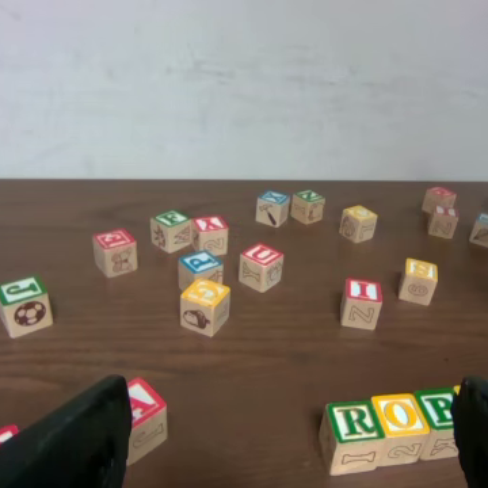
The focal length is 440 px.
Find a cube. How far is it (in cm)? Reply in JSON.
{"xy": [206, 297], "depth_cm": 34.3}
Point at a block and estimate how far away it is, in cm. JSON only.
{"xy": [22, 296], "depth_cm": 32.0}
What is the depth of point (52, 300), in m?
0.365
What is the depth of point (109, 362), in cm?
31.5
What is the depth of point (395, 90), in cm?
62.8
